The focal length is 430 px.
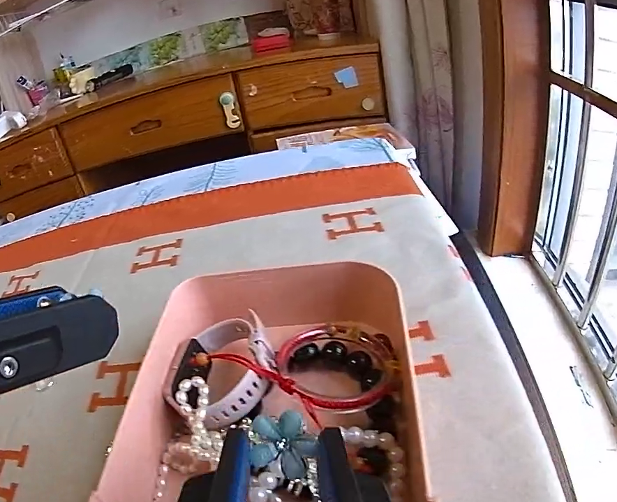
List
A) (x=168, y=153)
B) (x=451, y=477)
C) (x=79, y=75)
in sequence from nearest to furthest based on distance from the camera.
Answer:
(x=451, y=477)
(x=168, y=153)
(x=79, y=75)

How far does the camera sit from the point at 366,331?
0.25 meters

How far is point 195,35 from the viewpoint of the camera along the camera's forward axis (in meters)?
1.34

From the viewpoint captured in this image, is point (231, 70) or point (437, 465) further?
point (231, 70)

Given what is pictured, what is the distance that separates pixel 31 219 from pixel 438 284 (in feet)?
1.88

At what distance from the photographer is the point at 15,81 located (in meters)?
1.16

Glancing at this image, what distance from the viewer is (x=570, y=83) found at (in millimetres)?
571

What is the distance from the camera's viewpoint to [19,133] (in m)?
0.97

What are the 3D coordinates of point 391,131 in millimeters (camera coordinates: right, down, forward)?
(169, -246, 839)

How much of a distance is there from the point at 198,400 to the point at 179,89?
929mm

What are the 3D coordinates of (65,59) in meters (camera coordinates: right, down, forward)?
(-0.882, -0.773, 1.316)

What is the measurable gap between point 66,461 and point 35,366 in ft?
0.54

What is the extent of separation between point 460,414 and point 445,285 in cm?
10.3

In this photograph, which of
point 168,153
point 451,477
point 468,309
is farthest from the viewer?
point 168,153

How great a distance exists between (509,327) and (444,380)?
0.59 meters

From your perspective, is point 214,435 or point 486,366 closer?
point 214,435

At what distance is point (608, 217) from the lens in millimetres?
535

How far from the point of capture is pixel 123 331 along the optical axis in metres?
0.29

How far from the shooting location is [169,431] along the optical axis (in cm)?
20.1

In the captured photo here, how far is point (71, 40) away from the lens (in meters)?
1.28

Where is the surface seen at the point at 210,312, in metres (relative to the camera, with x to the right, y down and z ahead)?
(-0.061, 0.037, 0.259)

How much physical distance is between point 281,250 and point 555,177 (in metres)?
0.66

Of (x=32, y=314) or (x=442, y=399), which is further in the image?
(x=442, y=399)
